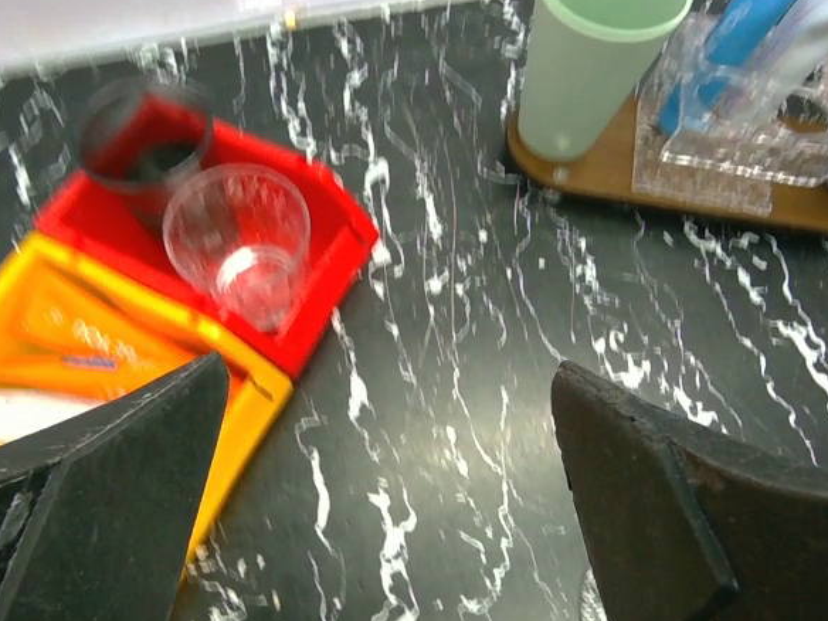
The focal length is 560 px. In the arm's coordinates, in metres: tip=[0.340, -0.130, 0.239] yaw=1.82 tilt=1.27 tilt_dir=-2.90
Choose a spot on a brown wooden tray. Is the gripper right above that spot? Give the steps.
Brown wooden tray: at (603, 173)
Going straight down, the gripper lands at: (379, 467)
Offset right in the image ≈ 0.163 m
Offset up in the image ≈ 0.210 m
Image right, in the arm's axes = (cos(yaw), sin(yaw)) = (cos(1.82), sin(1.82)) = (-0.247, 0.969)
Image up, in the arm's axes = (-sin(yaw), cos(yaw)) = (-0.969, -0.247)
Move = offset right × image right + offset up × image up = 0.163 × (-0.247, 0.969) + 0.210 × (-0.969, -0.247) = (-0.244, 0.106) m
Target = tip + move = (0.340, -0.130) + (-0.244, 0.106) = (0.096, -0.024) m
Length of the move = √((-0.244)² + 0.106²) = 0.266 m
Lined up (within 0.02 m)? 0.266 ≥ 0.02, so no
